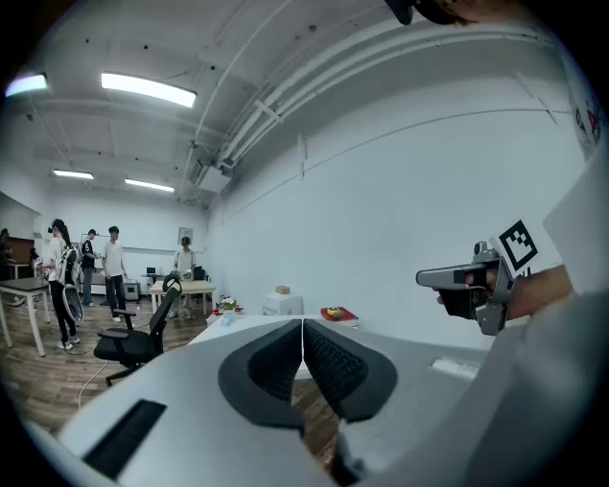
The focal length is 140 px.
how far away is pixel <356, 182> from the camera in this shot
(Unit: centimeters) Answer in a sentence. Seen from the camera, pixel <356, 182> lies at a depth of 111.0 cm.
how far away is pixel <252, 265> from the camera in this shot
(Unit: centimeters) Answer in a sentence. Seen from the camera, pixel <252, 265> lies at a depth of 213.2 cm.
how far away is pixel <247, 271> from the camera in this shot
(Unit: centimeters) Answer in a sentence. Seen from the camera, pixel <247, 271> lies at a depth of 223.1 cm.
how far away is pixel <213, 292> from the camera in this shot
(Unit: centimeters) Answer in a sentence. Seen from the camera, pixel <213, 292> lies at a depth of 221.8 cm.
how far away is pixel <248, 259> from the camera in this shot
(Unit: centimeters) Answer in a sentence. Seen from the camera, pixel <248, 259> lies at a depth of 222.7 cm.
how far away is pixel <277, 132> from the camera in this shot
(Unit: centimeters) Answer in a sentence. Seen from the camera, pixel <277, 132> lies at a depth of 197.9 cm.
